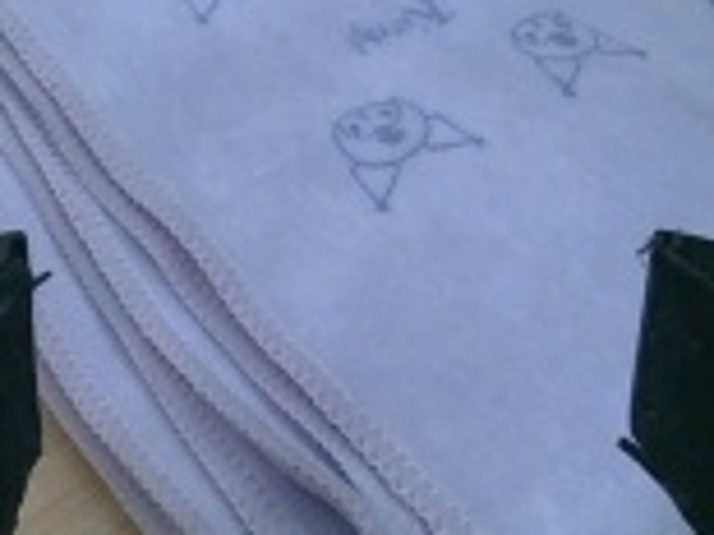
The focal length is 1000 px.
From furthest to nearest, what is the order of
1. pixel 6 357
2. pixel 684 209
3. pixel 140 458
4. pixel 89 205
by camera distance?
pixel 684 209 > pixel 89 205 > pixel 140 458 > pixel 6 357

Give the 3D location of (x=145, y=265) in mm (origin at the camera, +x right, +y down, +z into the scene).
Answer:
(-39, 0, 181)

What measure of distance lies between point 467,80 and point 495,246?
4.4 cm

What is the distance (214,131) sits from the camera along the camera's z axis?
0.20 meters

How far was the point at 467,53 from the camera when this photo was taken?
22.3 centimetres

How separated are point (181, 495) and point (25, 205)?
67mm

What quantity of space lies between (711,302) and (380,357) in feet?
0.28

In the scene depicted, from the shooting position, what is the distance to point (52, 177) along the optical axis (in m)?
0.19

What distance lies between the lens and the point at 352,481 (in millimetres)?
158

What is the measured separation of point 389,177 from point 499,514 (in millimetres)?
69

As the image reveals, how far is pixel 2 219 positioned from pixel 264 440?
0.07 meters

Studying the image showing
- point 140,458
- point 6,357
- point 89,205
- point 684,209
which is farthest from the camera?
point 684,209

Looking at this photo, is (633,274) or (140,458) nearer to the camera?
(140,458)

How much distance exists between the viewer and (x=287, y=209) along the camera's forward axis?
0.19 meters

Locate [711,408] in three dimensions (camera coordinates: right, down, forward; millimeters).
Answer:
(31, 12, 93)

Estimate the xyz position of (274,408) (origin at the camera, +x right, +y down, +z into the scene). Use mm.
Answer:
(-14, 23, 168)

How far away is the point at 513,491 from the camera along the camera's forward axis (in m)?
0.16

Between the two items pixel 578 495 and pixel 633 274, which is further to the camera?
pixel 633 274

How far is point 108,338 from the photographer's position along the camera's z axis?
0.18 meters

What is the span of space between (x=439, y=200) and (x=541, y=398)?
44mm

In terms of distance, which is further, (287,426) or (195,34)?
(195,34)

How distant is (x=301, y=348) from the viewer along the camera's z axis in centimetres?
17.0

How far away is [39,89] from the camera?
192 millimetres
